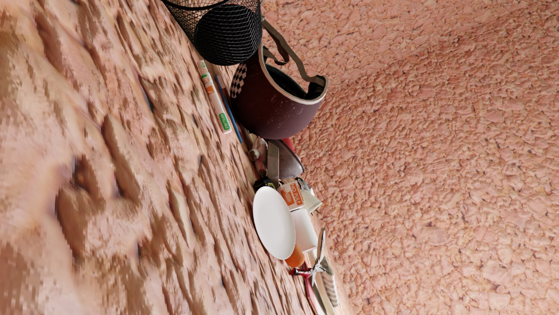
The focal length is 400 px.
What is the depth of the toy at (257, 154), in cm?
97.0
